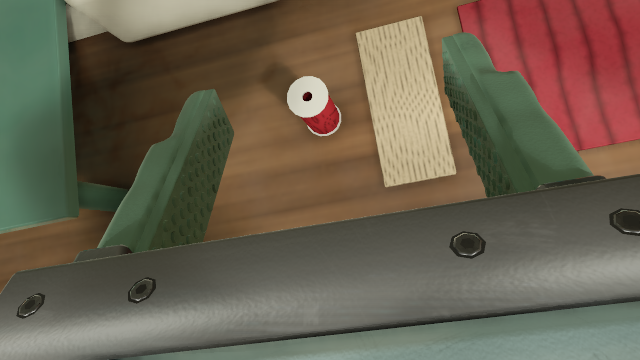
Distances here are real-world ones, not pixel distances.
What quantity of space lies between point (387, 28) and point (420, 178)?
0.115 meters

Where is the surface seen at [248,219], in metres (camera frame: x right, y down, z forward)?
(-0.054, 0.030, 0.321)

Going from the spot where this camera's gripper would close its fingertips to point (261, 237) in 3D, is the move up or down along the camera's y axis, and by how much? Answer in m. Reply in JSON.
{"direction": "down", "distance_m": 0.041}

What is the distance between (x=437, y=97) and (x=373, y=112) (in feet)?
0.151

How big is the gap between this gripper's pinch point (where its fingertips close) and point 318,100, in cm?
11.9

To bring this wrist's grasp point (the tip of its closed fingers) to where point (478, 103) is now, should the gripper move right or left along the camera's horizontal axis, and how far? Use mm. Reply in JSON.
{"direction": "right", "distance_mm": 36}

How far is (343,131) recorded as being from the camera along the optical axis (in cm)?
31.5

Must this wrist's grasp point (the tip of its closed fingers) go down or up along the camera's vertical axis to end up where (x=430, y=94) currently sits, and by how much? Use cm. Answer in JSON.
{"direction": "up", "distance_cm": 2.9}

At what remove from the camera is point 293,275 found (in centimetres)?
6.3

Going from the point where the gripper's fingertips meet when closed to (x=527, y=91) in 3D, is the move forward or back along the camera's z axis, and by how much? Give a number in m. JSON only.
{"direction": "back", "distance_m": 0.046}

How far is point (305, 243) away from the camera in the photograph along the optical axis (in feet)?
0.219

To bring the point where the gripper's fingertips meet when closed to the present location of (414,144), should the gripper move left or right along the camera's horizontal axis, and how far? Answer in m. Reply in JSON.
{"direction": "right", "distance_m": 0.063}

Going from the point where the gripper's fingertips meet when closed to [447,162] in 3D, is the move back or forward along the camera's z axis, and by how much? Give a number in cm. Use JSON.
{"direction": "forward", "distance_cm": 14.4}

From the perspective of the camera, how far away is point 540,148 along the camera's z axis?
0.087 meters

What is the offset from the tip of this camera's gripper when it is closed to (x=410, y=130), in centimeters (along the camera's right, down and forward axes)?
(6.1, -0.3, 15.2)

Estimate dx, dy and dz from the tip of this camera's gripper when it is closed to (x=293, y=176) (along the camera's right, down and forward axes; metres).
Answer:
(-0.023, 0.029, 0.169)

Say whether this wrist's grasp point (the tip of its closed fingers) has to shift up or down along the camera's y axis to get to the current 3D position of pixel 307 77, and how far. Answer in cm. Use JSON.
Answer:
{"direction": "up", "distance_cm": 3.3}

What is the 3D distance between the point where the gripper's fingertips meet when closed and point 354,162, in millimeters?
163

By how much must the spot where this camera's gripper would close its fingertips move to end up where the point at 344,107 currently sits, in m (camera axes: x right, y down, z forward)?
(0.015, -0.022, 0.168)

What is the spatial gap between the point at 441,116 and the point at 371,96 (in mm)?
52
